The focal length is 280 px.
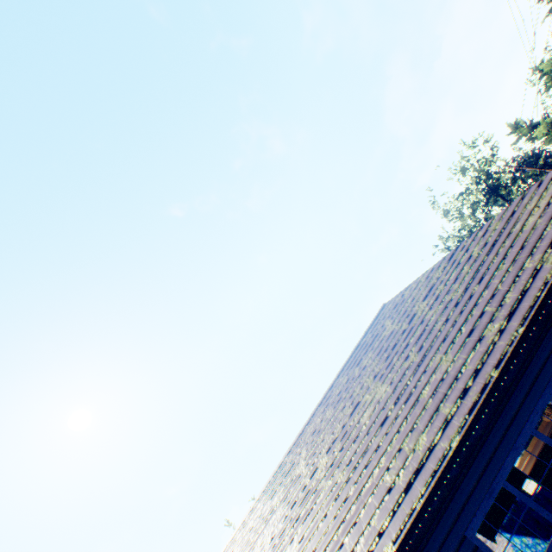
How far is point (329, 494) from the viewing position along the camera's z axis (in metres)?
6.77

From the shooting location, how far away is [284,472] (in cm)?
1005

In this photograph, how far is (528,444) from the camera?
1109 centimetres

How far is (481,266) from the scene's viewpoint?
709 centimetres

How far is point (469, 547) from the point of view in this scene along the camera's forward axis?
4.16 metres

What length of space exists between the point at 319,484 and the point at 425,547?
140 inches

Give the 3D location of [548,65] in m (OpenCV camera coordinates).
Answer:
(21.03, -16.30, 21.33)

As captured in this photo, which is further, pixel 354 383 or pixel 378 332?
pixel 378 332

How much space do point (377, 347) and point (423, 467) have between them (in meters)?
4.96

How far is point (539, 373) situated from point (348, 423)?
495 centimetres

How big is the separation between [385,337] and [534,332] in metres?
5.08

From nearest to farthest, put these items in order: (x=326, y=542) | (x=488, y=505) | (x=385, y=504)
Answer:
(x=488, y=505), (x=385, y=504), (x=326, y=542)

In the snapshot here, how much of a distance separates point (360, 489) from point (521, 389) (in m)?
3.77

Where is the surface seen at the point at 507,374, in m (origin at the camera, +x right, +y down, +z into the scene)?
(3.77, 1.61, 4.49)

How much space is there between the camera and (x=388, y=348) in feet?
28.9

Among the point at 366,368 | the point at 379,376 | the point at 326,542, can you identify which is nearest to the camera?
the point at 326,542

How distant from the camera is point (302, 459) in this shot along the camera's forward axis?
9.38m

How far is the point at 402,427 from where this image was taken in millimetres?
5973

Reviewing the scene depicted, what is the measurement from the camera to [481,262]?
23.6 feet

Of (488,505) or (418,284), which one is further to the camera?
(418,284)

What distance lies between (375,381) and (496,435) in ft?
12.4

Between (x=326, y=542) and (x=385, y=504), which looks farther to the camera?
(x=326, y=542)

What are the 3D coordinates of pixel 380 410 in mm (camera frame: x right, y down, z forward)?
(2690, 3443, 7086)
